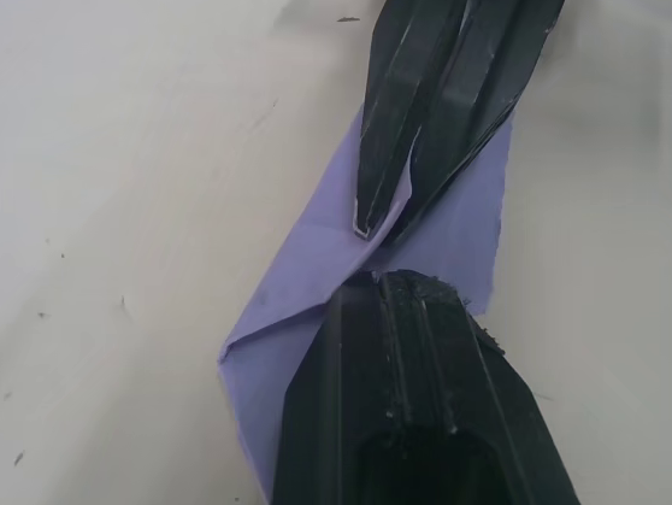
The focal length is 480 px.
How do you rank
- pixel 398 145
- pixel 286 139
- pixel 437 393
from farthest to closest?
1. pixel 286 139
2. pixel 398 145
3. pixel 437 393

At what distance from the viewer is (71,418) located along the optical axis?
3.69 inches

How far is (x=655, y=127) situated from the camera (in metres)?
0.123

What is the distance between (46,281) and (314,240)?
62 mm

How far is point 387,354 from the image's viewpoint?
6.4 centimetres

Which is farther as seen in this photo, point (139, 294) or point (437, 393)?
point (139, 294)

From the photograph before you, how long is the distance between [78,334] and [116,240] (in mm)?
23

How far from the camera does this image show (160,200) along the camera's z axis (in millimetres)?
118

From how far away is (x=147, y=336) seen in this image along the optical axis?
100 mm

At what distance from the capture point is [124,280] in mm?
108

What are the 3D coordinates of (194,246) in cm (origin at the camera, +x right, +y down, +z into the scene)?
(-3.2, -0.1, 11.0)

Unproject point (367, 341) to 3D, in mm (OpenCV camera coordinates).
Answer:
(4, 12, 66)

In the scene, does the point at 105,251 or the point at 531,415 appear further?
the point at 105,251

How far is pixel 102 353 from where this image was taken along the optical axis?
100mm

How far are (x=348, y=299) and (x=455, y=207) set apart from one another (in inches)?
1.64

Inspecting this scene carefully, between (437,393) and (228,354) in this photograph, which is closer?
(437,393)

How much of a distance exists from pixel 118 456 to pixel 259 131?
0.270 ft

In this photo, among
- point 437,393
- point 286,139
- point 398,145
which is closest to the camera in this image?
point 437,393

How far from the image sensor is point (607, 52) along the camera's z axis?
5.42 inches

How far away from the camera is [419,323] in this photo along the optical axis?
68 mm

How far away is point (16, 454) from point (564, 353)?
0.353ft

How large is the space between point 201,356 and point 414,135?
0.060 meters

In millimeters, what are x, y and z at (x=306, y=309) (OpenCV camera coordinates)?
(-6, 11, 93)
